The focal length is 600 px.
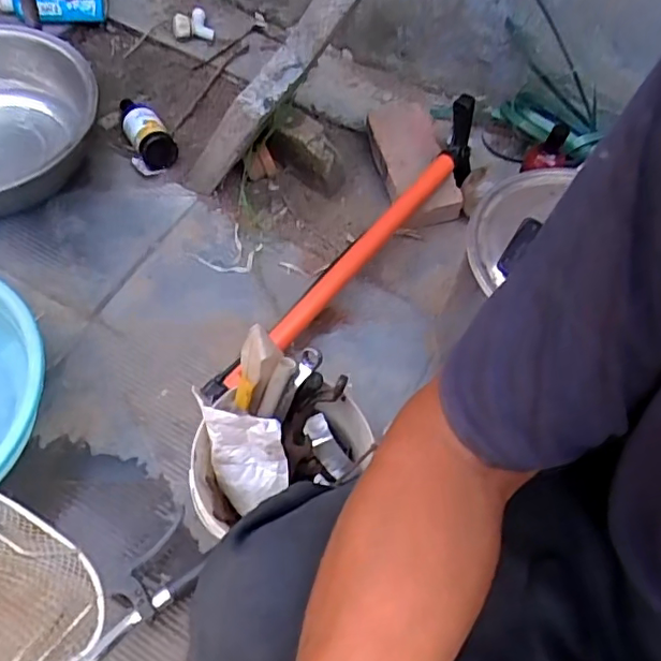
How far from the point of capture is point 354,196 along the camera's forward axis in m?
1.103

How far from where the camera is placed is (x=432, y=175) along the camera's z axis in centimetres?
96.7

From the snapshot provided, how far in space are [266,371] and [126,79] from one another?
78.2cm

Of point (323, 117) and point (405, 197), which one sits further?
point (323, 117)

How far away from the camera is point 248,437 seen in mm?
641

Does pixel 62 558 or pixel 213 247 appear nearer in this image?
pixel 62 558

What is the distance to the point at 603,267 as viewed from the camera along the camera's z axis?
0.792 ft

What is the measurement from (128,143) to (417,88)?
55.0 centimetres

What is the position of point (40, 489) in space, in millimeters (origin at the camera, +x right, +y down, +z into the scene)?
(-394, 217, 816)

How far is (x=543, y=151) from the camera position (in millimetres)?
938

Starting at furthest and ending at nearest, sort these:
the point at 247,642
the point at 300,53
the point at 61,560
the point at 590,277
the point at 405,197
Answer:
the point at 405,197, the point at 300,53, the point at 61,560, the point at 247,642, the point at 590,277

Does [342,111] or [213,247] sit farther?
[342,111]

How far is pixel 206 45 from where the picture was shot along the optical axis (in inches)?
47.89

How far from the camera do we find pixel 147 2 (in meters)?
1.213

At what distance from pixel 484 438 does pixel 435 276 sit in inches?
28.43

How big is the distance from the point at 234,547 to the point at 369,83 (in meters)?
1.041

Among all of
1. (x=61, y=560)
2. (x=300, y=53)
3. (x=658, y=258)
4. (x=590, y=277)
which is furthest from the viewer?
(x=300, y=53)

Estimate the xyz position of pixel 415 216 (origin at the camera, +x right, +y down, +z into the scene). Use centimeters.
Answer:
(14.3, -19.2, 100.9)

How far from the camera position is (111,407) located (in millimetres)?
895

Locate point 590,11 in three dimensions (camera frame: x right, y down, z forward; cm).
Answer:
(39.0, -47.8, 89.9)

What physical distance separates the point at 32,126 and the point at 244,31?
462mm

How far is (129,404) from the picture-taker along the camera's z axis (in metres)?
0.900

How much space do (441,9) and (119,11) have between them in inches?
25.75
